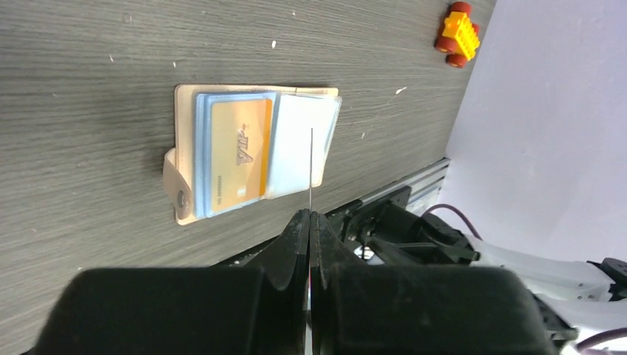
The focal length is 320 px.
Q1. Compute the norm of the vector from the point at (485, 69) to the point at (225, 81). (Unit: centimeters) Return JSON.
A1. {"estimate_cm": 58.9}

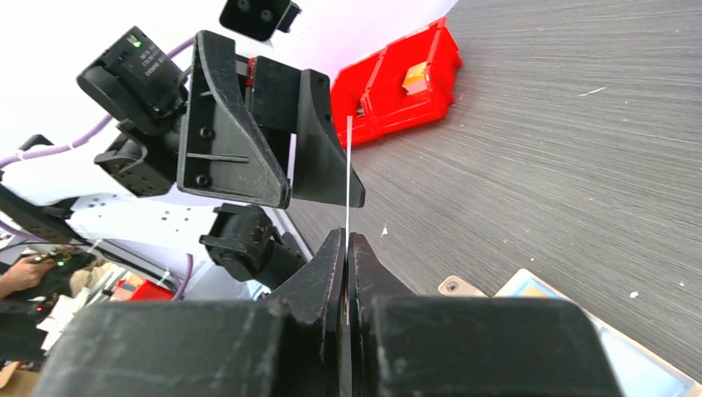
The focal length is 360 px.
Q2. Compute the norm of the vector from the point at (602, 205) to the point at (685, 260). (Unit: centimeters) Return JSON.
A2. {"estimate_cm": 7.4}

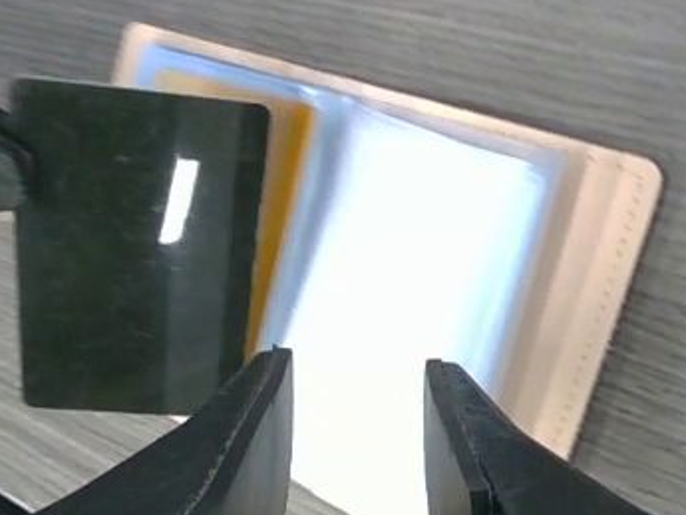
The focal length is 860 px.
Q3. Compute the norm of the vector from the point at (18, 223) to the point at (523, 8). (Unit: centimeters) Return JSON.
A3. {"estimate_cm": 12.3}

